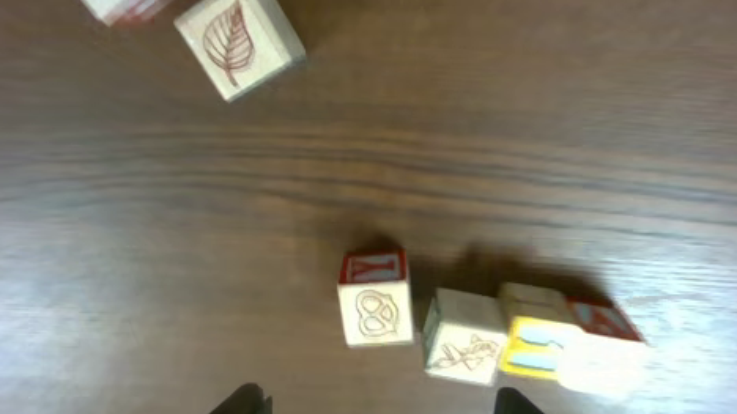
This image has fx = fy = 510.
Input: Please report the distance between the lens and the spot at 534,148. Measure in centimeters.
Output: 21.2
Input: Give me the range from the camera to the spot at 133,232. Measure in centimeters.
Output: 23.3
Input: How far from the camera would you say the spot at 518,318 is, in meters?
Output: 0.210
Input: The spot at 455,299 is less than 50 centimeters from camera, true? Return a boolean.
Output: true
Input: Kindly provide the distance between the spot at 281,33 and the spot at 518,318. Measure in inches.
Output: 5.7
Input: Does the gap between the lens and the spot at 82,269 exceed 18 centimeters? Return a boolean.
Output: true
